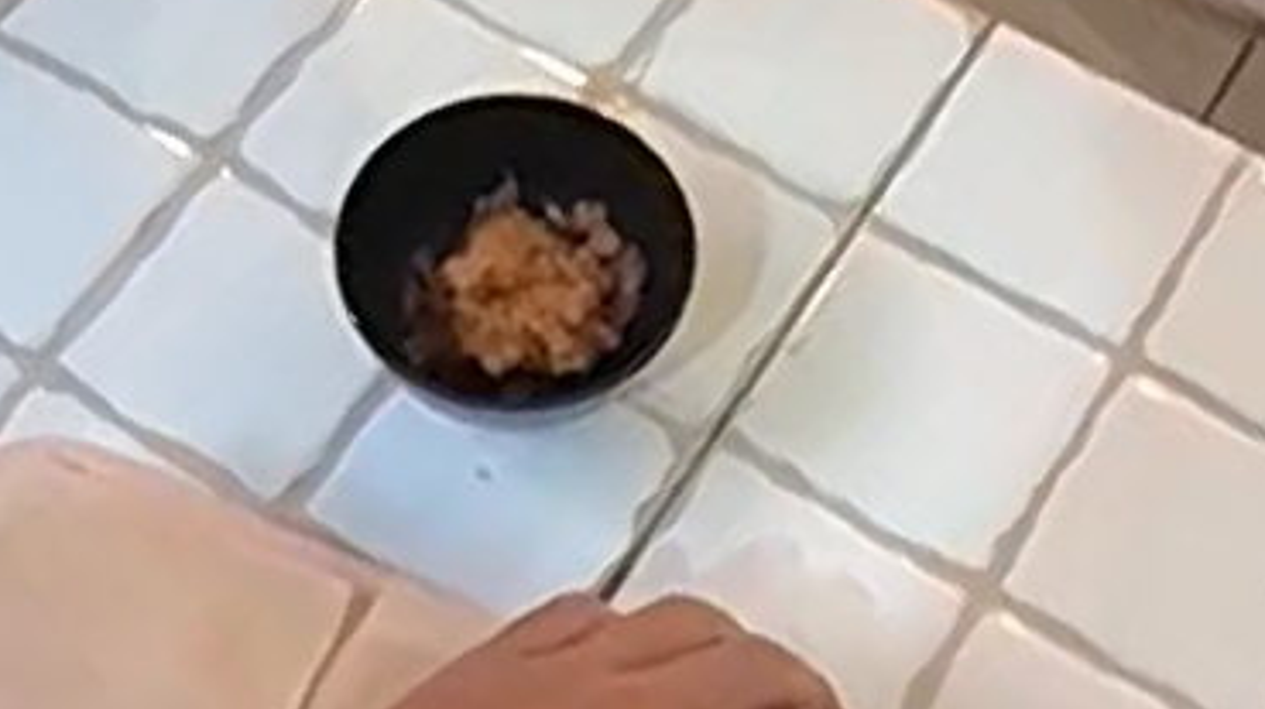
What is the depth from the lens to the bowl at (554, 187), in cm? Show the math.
Edge pixels: (332, 253), (698, 253)
Physical span parallel to the image plane ≈ 9.9 cm
Span in the image = 698 - 332 = 366 px
Focal length ≈ 2200 px
Depth = focal length * physical span / span in the image = 2200 * 9.9 / 366 = 59.5 cm
